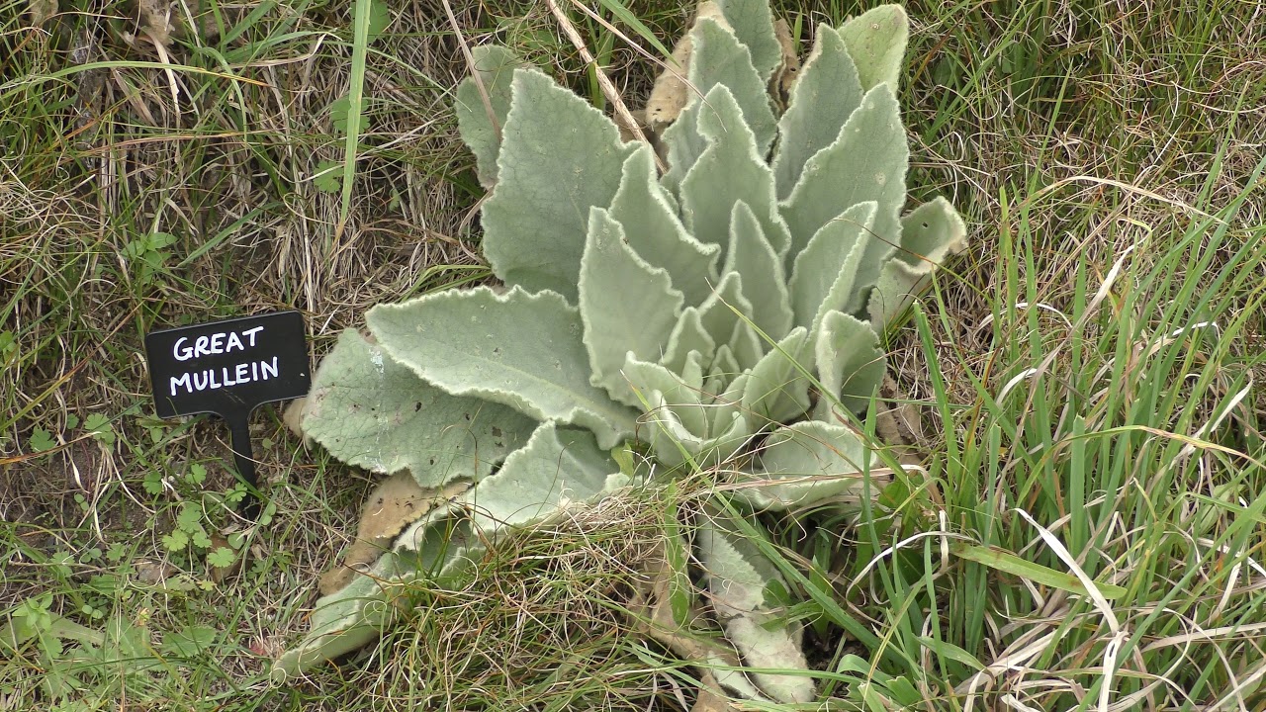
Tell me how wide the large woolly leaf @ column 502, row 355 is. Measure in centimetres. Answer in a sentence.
Side to side, the width of the large woolly leaf @ column 502, row 355 is about 7.1 centimetres.
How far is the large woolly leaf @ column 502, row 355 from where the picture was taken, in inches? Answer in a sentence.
In this image, the depth of the large woolly leaf @ column 502, row 355 is roughly 38.9 inches.
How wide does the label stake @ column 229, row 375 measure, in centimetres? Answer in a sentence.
The real-world width of the label stake @ column 229, row 375 is close to 9.9 centimetres.
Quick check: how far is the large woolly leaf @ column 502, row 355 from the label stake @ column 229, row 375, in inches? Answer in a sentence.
Measured in 3D, the distance from the large woolly leaf @ column 502, row 355 to the label stake @ column 229, row 375 is 6.9 inches.
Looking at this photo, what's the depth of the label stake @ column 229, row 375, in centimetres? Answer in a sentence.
The range from the camera to the label stake @ column 229, row 375 is 100.4 centimetres.
